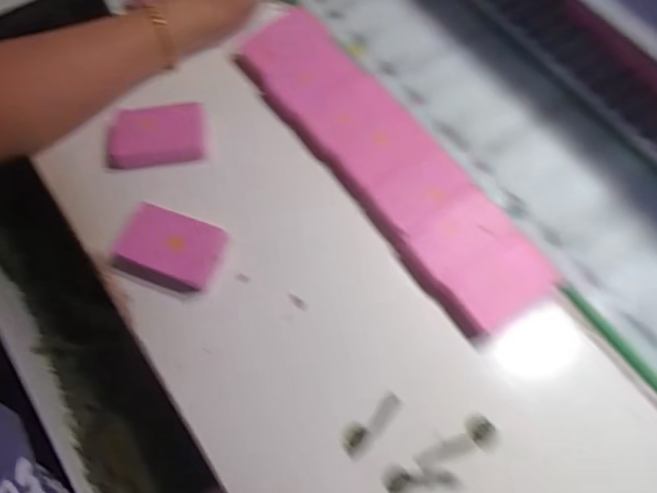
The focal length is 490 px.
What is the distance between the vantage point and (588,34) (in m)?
0.413

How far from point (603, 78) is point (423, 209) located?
205mm

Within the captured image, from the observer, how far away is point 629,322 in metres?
0.330

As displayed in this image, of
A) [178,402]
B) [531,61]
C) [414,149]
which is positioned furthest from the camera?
[531,61]

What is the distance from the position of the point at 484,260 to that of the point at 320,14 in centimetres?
26.1

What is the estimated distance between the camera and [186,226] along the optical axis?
35.3 cm

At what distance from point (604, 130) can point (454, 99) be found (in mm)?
120

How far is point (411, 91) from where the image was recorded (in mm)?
406

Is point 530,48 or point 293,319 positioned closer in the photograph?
point 293,319

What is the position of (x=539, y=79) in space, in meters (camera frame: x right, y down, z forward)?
(0.176, -0.139, 0.412)

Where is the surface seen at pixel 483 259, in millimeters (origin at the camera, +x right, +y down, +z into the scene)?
(108, 9, 345)

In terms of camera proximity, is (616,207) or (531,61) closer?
(616,207)

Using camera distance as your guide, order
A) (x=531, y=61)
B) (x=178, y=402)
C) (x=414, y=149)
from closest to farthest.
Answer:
(x=178, y=402) < (x=414, y=149) < (x=531, y=61)

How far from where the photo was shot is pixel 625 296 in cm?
33.5

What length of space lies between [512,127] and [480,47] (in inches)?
3.32

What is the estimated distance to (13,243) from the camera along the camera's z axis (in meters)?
0.464

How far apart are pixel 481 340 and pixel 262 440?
0.528 feet

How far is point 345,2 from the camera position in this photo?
17.24 inches

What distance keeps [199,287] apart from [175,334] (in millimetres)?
36

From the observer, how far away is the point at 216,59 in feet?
1.421

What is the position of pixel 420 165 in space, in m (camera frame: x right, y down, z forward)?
(0.070, -0.061, 0.372)

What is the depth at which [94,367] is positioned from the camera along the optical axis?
424mm

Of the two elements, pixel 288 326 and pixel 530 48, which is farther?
pixel 530 48
